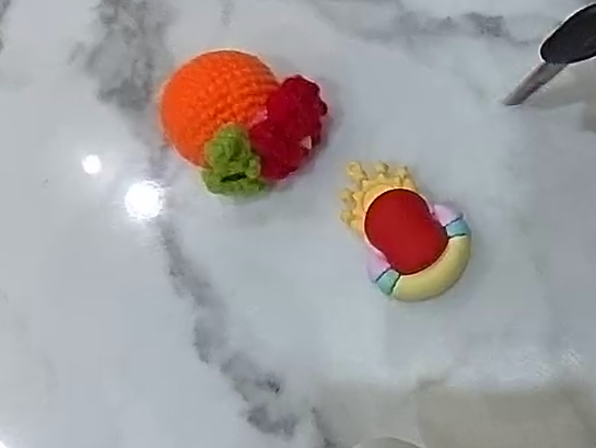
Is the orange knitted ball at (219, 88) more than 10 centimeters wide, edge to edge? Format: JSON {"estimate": false}
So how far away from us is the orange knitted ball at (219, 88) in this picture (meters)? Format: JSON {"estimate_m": 0.252}
